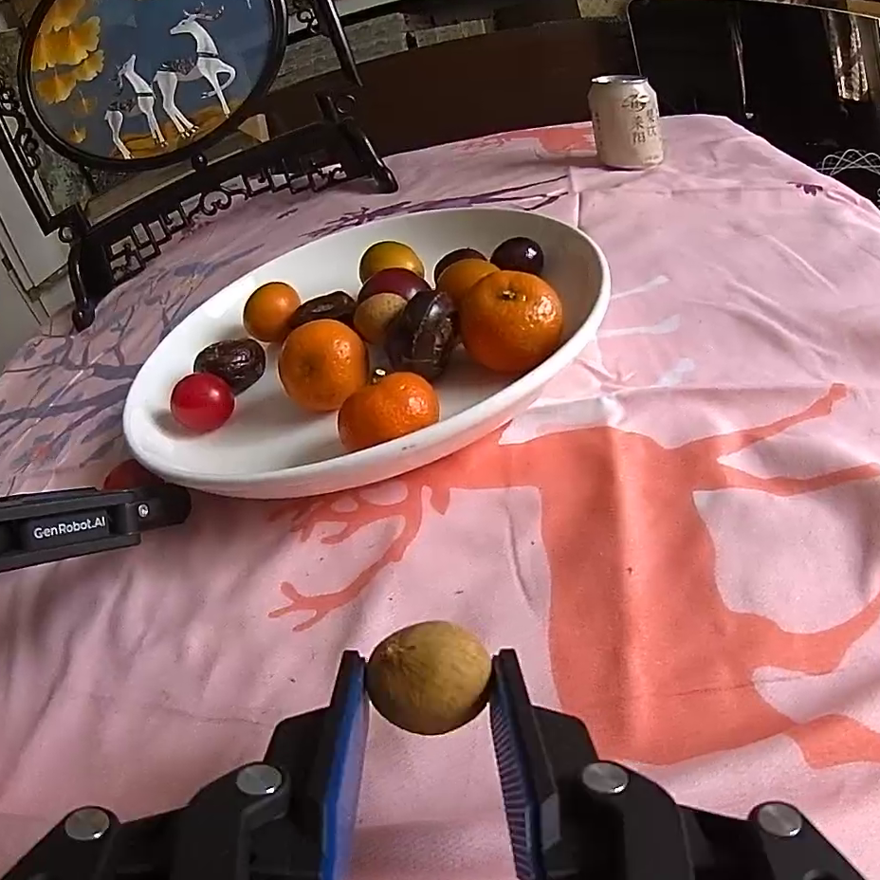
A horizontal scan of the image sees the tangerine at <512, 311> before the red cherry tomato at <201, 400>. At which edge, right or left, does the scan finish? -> Left.
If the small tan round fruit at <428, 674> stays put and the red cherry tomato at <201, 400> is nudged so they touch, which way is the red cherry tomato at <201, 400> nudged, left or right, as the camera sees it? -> Right.
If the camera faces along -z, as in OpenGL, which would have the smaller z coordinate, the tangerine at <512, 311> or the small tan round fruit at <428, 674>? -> The tangerine.
